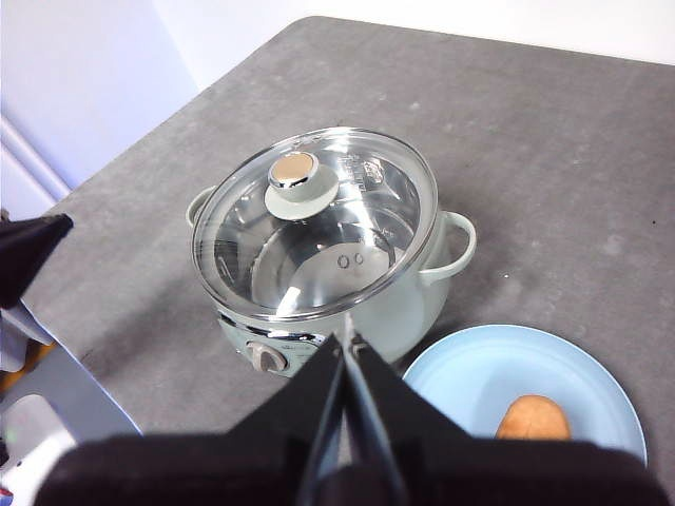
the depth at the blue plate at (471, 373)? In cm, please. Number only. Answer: 44.8
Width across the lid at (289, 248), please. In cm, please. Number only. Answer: 23.4
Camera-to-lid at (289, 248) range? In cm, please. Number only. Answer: 54.4
